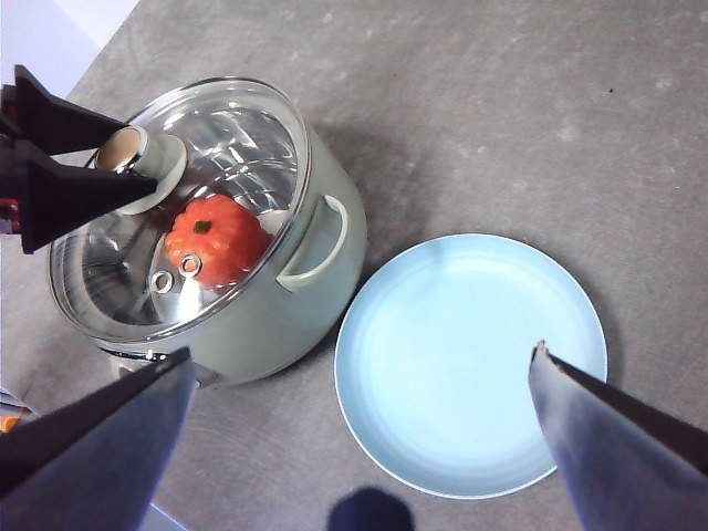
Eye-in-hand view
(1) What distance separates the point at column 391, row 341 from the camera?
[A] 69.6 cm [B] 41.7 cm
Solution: B
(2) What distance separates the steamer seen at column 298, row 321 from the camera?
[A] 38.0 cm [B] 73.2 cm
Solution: A
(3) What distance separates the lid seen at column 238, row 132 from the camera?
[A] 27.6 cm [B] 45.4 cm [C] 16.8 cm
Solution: B
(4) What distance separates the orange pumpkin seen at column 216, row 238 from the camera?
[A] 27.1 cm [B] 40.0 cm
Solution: B
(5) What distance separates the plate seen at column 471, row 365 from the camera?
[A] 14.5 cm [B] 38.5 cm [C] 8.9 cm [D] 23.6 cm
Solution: B
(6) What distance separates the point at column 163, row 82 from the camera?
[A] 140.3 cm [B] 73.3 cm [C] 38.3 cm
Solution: B
